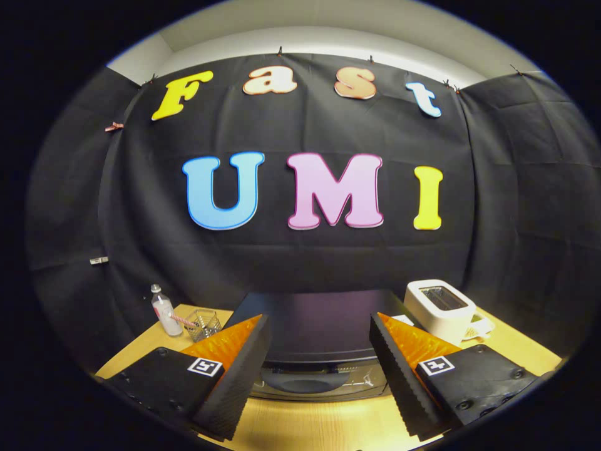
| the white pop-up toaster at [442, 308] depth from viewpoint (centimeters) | 34 |
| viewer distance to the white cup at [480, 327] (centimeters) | 33 |
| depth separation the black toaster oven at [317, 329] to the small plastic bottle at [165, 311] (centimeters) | 15 |
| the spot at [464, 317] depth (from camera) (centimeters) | 28 |
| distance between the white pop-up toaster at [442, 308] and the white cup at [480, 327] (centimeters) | 21 |
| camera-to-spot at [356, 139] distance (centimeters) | 75 |
